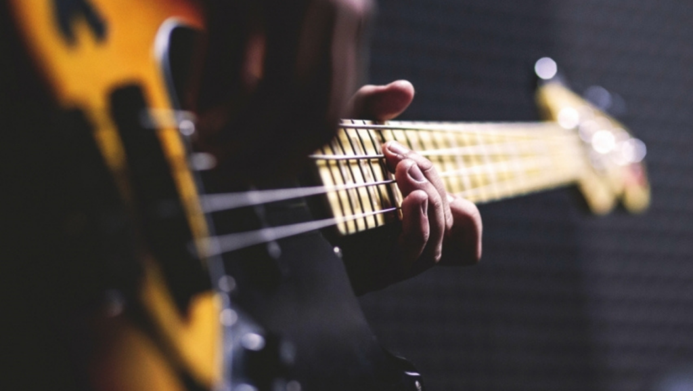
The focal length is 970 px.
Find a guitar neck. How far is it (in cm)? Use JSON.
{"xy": [453, 160], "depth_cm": 65.8}
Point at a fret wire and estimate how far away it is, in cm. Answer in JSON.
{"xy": [362, 176], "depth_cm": 54.8}
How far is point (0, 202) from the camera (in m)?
0.393
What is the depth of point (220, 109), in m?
0.435
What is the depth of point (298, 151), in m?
0.442
